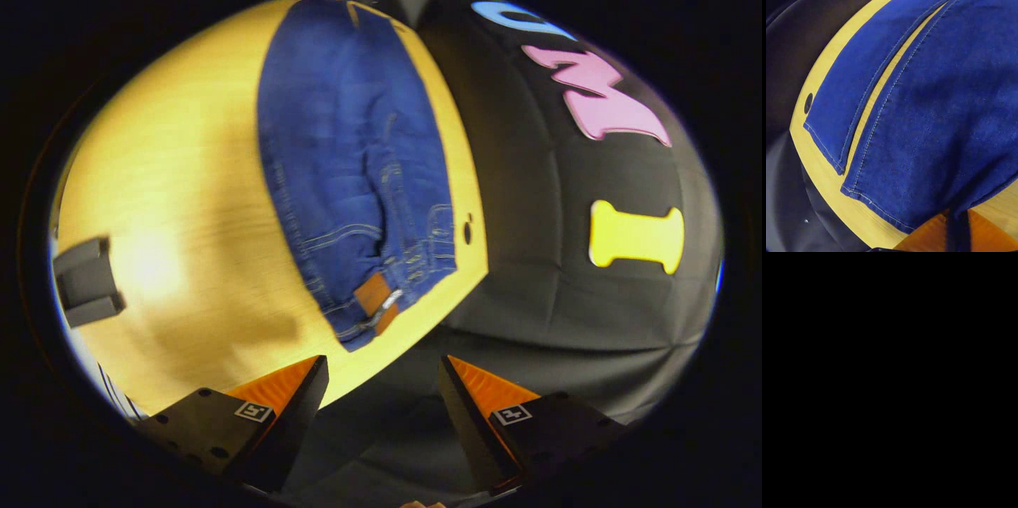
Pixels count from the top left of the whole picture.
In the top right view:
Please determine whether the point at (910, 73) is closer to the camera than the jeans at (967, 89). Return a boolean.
false
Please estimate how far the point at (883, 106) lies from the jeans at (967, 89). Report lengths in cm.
10.8 centimetres
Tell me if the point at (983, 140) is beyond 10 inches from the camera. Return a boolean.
false
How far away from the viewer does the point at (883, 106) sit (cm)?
21.2 centimetres
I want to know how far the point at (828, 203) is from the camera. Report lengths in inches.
10.8 inches
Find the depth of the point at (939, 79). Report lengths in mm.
163 millimetres
